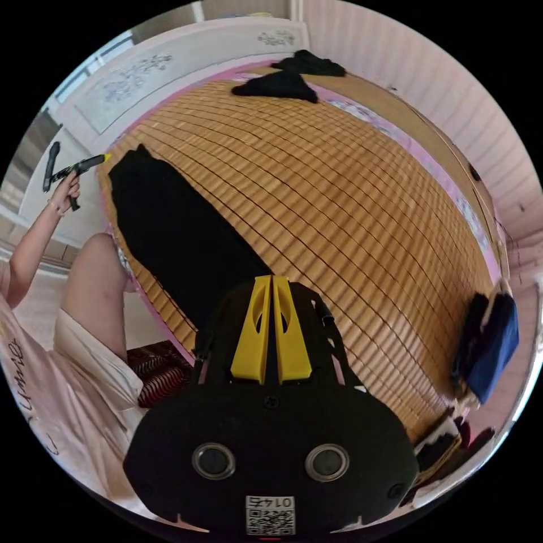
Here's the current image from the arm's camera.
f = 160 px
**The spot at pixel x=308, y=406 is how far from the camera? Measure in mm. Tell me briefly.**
Measured from the camera, the spot at pixel x=308, y=406 is 41 mm away.

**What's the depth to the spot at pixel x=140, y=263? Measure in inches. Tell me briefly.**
In camera coordinates, the spot at pixel x=140, y=263 has a depth of 9.2 in.

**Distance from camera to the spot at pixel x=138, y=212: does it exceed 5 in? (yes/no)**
yes

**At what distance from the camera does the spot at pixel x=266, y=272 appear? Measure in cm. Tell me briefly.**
The estimated depth of the spot at pixel x=266, y=272 from the camera is 24.4 cm.

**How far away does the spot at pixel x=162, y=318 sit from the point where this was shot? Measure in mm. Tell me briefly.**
The camera is separated from the spot at pixel x=162, y=318 by 248 mm.

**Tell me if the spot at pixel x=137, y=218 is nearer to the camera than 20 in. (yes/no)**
yes

